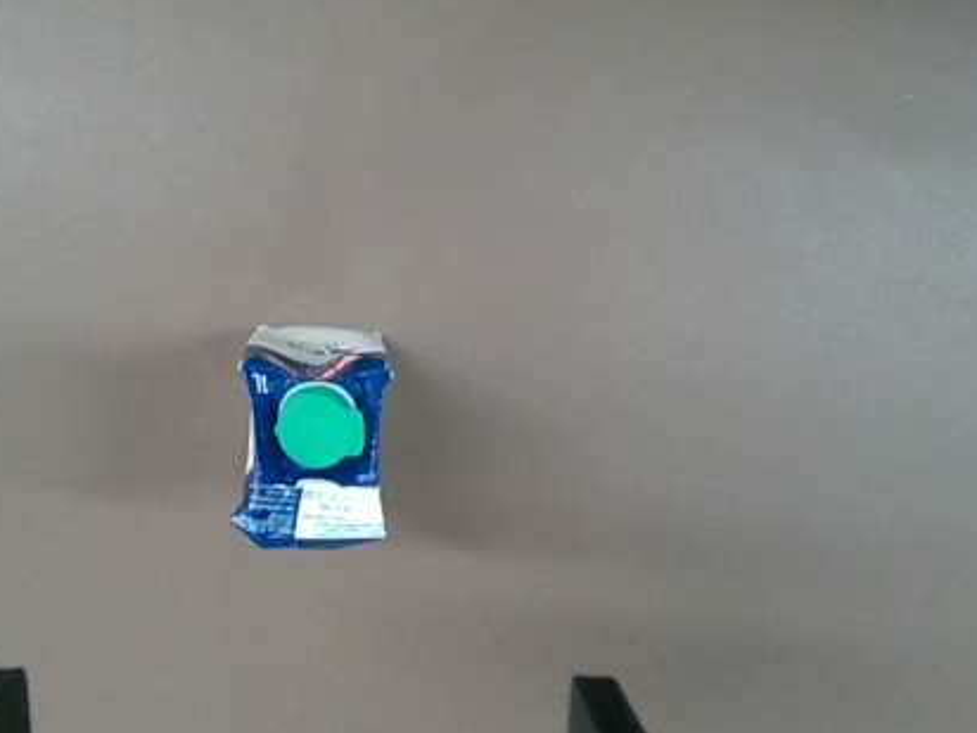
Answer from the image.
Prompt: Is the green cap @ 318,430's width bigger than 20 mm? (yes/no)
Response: yes

